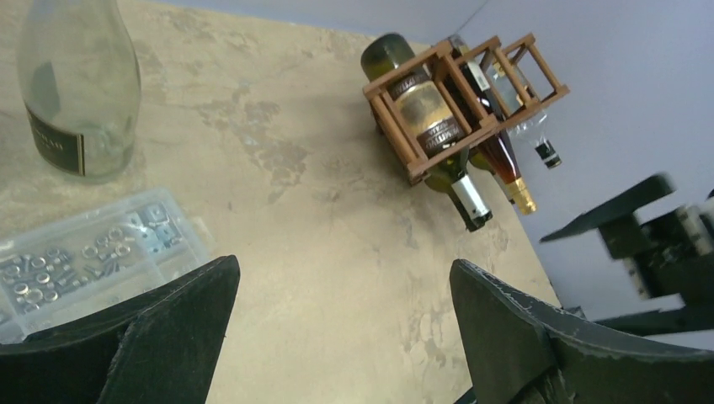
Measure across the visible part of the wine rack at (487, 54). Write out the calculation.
Actual span ~ 13.5 cm
Edges: (436, 44), (489, 136)
Span in pixels = sqrt((489 - 436)**2 + (136 - 44)**2) = 106 px
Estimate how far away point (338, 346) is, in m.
0.48
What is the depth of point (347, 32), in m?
0.75
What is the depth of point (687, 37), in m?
0.62
